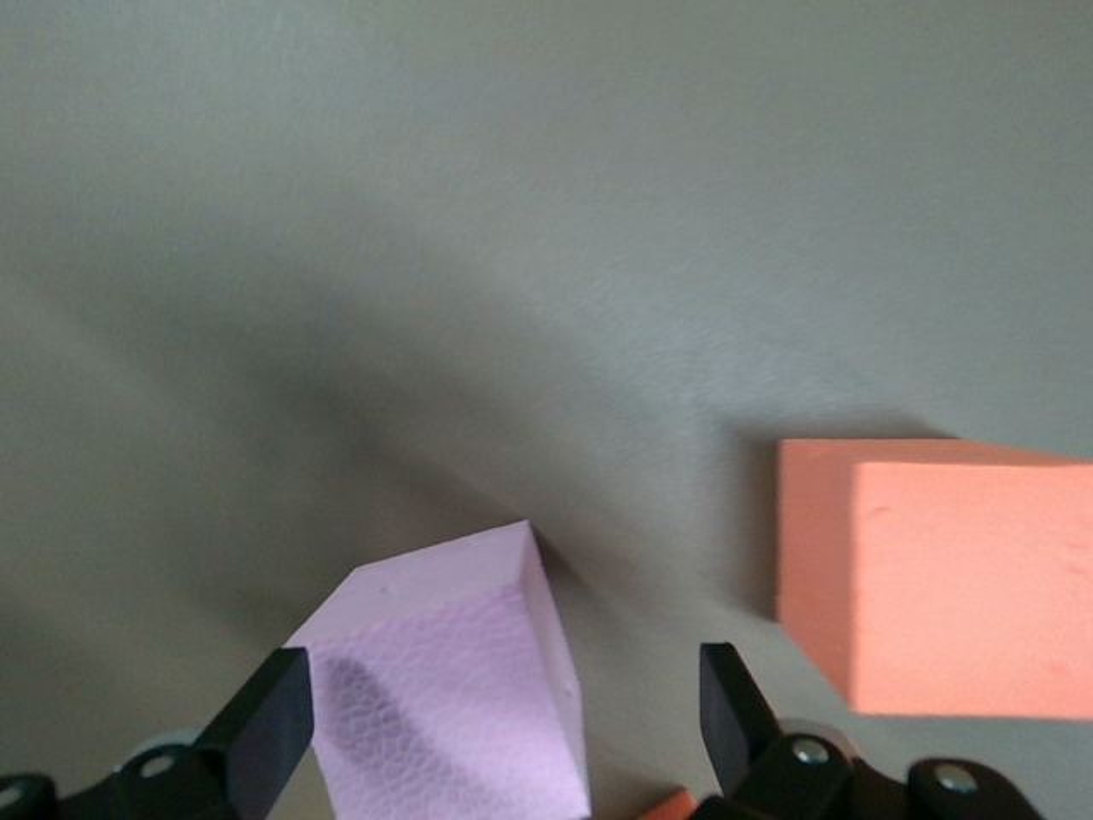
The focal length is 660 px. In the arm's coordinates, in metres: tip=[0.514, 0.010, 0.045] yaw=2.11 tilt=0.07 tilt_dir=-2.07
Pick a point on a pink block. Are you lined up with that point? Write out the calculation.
Pink block: at (453, 694)
Going straight down, the gripper lands at: (507, 653)
Error right in the picture: about -0.010 m
Error up in the picture: about -0.001 m
Picture right, in the arm's axes = (cos(yaw), sin(yaw)) = (cos(2.11), sin(2.11)) = (-0.513, 0.858)
Picture up, in the arm's axes = (-sin(yaw), cos(yaw)) = (-0.858, -0.513)
Move = error right * picture right + error up * picture up = -0.010 * (-0.513, 0.858) + (-0.001) * (-0.858, -0.513) = (0.006, -0.008) m
New position = tip + move = (0.514, 0.010) + (0.006, -0.008) = (0.520, 0.002) m
Distance to move = sqrt(0.006^2 + (-0.008)^2) = 0.010 m
Lined up (within 0.02 m)? 0.010 < 0.02, so yes
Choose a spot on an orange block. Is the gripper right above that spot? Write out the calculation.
Orange block: at (940, 573)
Going straight down, the gripper lands at: (507, 653)
Error right in the picture: about 0.099 m
Error up in the picture: about 0.022 m
Picture right, in the arm's axes = (cos(yaw), sin(yaw)) = (cos(2.11), sin(2.11)) = (-0.513, 0.858)
Picture up, in the arm's axes = (-sin(yaw), cos(yaw)) = (-0.858, -0.513)
Move = error right * picture right + error up * picture up = 0.099 * (-0.513, 0.858) + 0.022 * (-0.858, -0.513) = (-0.070, 0.074) m
New position = tip + move = (0.514, 0.010) + (-0.070, 0.074) = (0.444, 0.084) m
Distance to move = sqrt((-0.070)^2 + 0.074^2) = 0.102 m
Lined up (within 0.02 m)? 0.102 >= 0.02, so no
